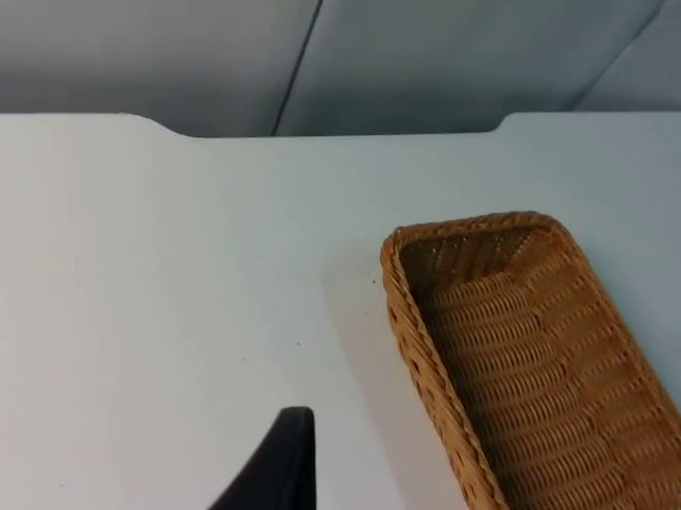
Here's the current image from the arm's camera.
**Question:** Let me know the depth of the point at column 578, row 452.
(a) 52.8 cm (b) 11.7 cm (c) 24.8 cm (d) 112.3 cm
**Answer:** a

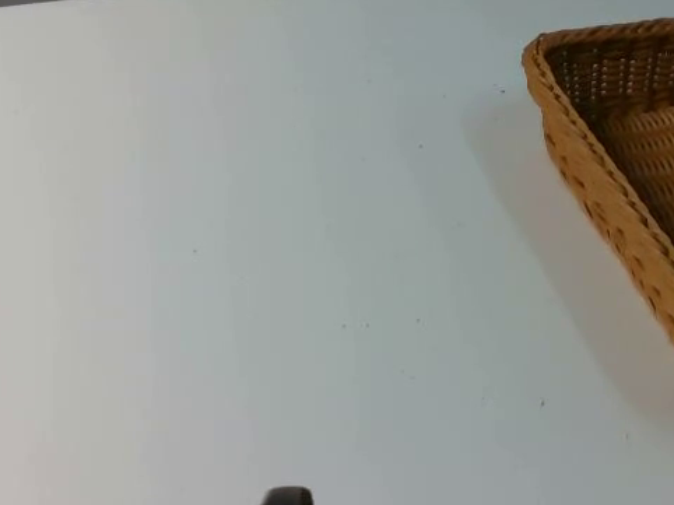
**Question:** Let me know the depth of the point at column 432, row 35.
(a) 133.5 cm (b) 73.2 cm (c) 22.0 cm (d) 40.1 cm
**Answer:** b

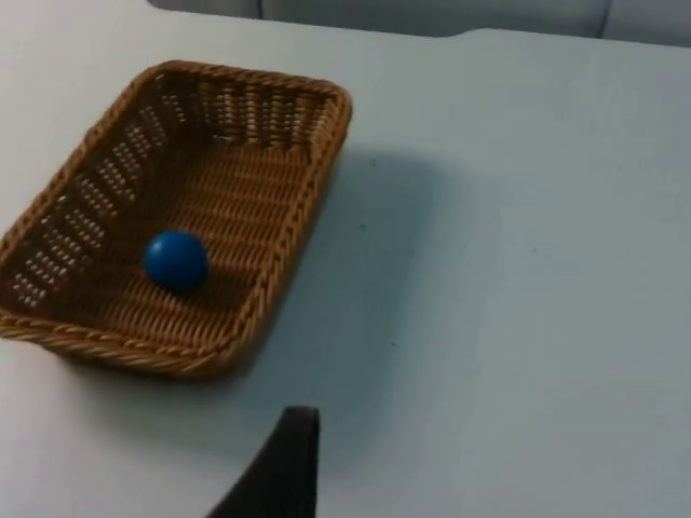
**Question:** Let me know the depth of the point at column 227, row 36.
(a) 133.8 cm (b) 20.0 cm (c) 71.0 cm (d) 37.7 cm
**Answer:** c

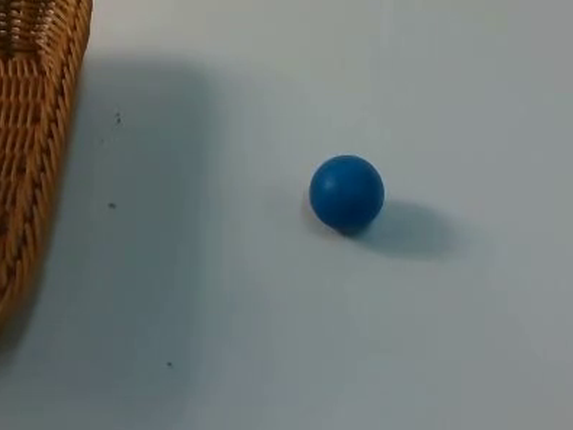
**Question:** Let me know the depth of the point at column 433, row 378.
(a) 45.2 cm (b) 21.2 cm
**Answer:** a

